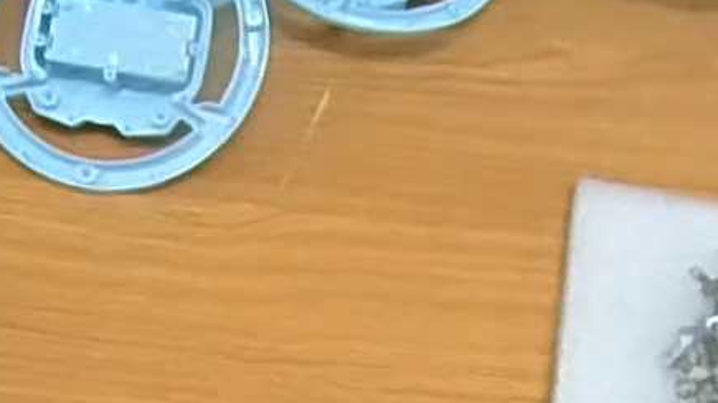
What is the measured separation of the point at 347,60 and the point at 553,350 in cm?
14.7

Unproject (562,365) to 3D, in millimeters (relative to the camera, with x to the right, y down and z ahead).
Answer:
(62, 51, 352)

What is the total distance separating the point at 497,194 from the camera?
0.40 metres

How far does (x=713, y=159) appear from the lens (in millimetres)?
427

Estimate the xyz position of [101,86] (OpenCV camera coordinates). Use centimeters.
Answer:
(-9.2, -4.1, 39.4)

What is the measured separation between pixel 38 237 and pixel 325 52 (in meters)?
0.14

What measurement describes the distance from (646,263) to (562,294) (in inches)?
1.17

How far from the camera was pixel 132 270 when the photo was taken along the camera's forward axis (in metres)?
0.36

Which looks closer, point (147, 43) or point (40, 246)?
point (40, 246)

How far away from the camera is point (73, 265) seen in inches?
14.19

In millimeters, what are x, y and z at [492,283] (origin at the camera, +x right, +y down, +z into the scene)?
(44, 27, 377)

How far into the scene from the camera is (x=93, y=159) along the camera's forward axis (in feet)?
1.26

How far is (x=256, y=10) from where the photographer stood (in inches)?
15.48

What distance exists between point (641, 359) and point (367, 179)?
0.11 meters

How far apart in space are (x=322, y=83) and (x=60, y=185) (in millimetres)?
109

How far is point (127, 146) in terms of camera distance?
38.9 cm

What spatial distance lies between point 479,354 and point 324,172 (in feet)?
0.29

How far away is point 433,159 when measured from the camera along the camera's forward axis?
0.41 metres

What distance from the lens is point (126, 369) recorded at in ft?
1.11
